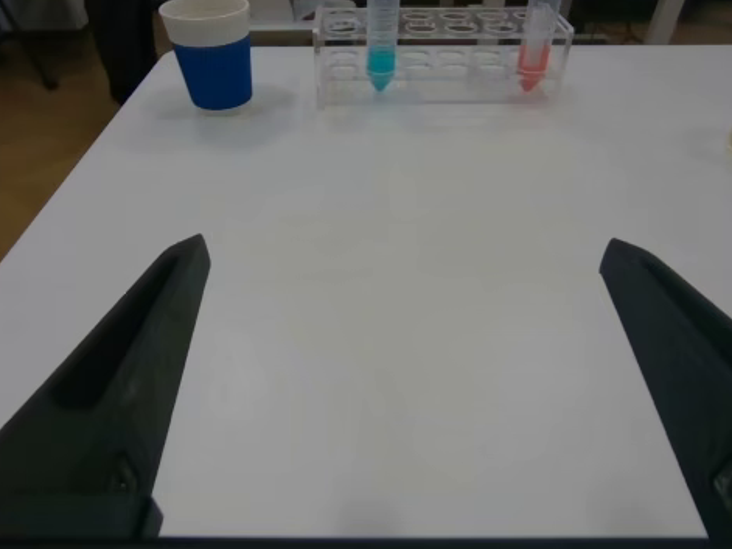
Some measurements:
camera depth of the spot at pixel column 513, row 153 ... 0.432 m.
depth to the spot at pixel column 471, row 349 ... 0.280 m.
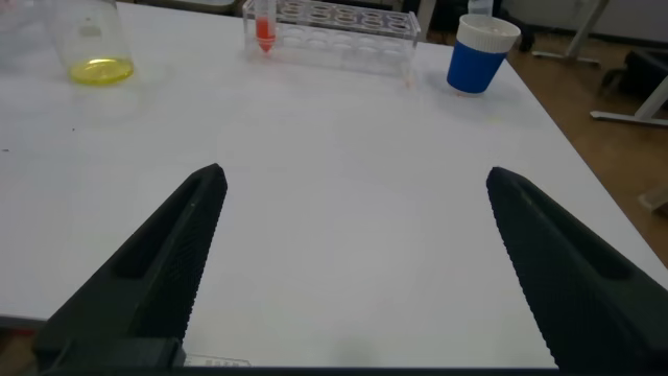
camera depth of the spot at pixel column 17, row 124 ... 0.341 m.
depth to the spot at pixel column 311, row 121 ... 0.400 m.
